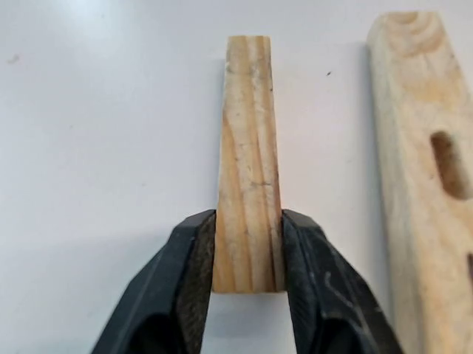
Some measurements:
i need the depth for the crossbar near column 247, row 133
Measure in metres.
0.108 m
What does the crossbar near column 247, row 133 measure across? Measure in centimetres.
2.7 cm
